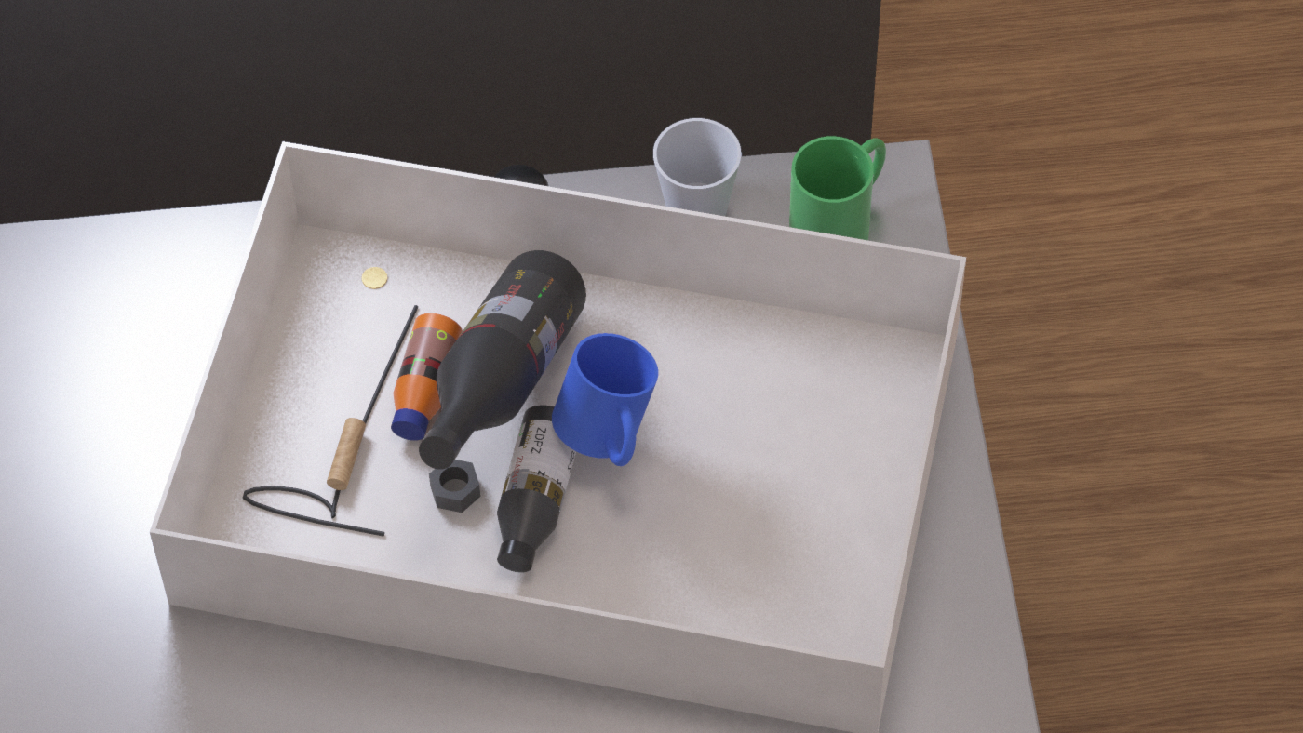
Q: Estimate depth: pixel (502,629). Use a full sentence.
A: The z-distance from the camera to pixel (502,629) is 2.73 meters.
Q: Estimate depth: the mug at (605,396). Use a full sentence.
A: The z-distance from the camera to the mug at (605,396) is 2.78 meters.
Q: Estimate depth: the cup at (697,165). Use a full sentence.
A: The z-distance from the camera to the cup at (697,165) is 3.03 meters.
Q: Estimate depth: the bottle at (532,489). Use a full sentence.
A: The z-distance from the camera to the bottle at (532,489) is 2.81 meters.
